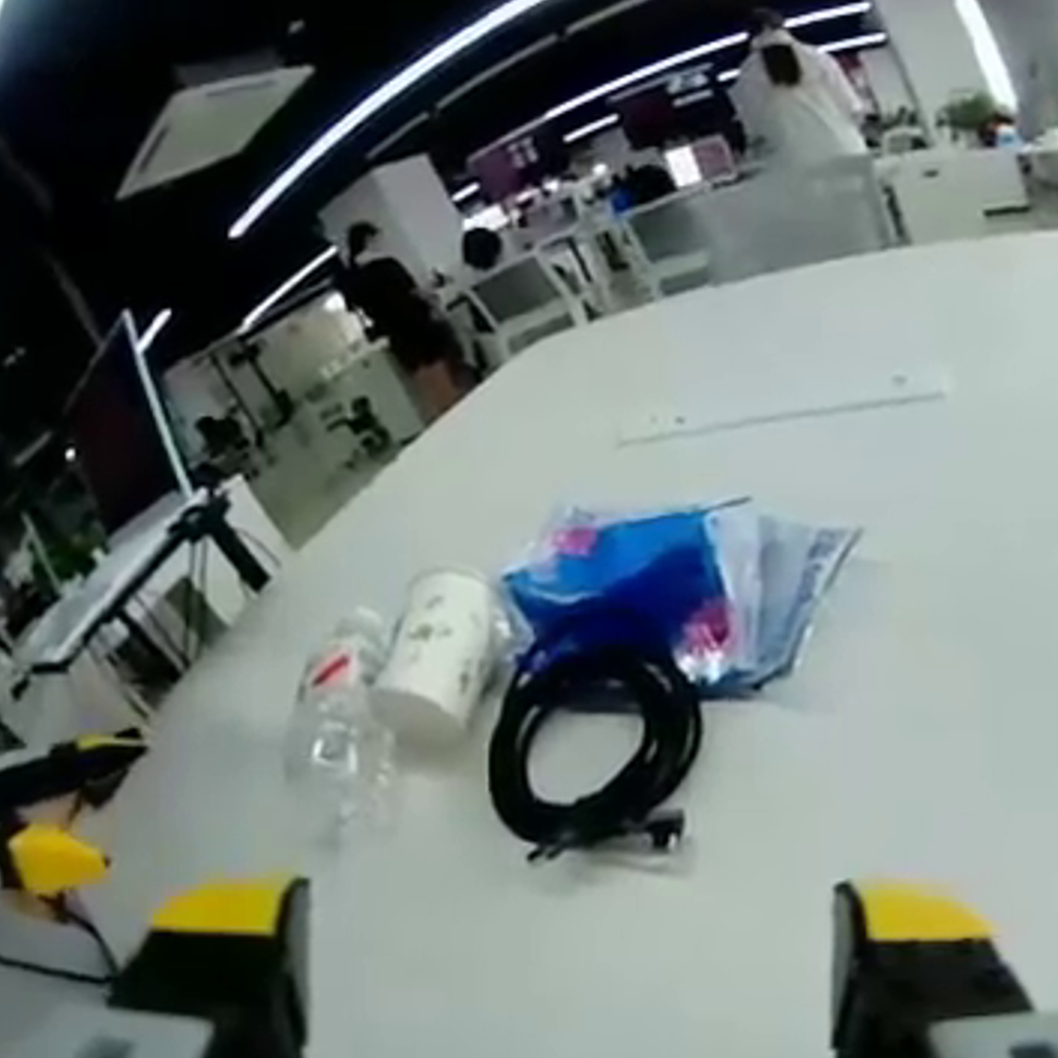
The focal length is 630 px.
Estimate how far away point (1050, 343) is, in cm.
37.7
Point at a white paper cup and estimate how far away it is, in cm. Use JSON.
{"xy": [439, 663], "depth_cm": 31.5}
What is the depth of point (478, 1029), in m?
0.196
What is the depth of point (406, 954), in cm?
23.6
